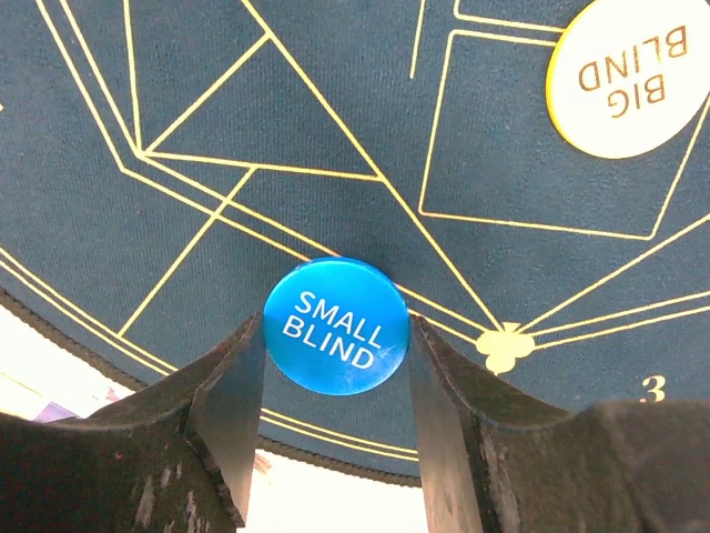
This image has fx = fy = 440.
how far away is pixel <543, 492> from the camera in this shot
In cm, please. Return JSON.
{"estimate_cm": 4.7}

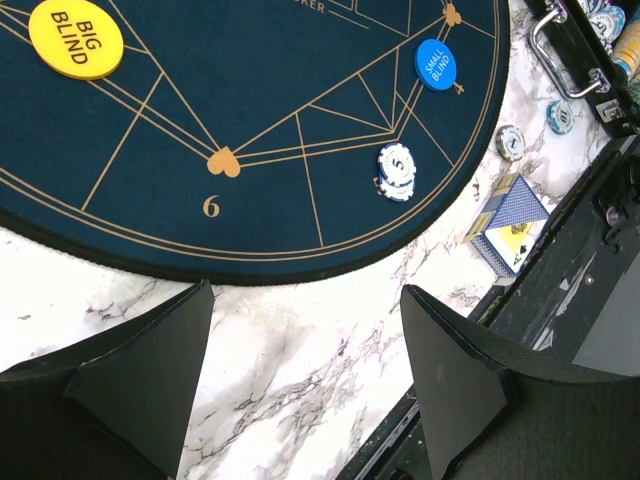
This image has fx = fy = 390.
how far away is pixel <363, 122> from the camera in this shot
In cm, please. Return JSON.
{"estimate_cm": 34.3}

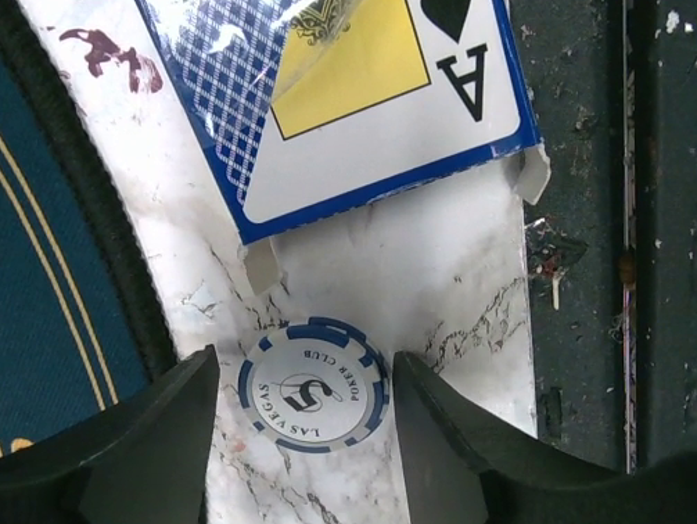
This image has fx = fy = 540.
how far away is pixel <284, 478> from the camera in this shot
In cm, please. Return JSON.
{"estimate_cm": 16.8}

